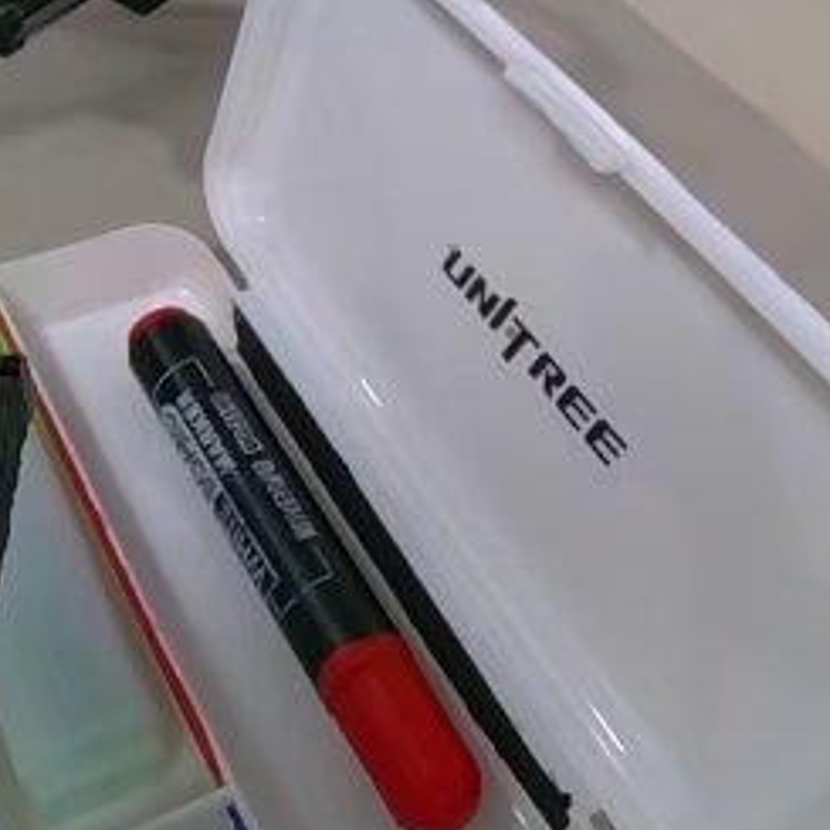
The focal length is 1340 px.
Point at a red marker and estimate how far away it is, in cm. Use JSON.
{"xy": [367, 672], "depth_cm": 23.5}
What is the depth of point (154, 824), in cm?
22.1
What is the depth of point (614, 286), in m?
0.214
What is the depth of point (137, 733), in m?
0.239
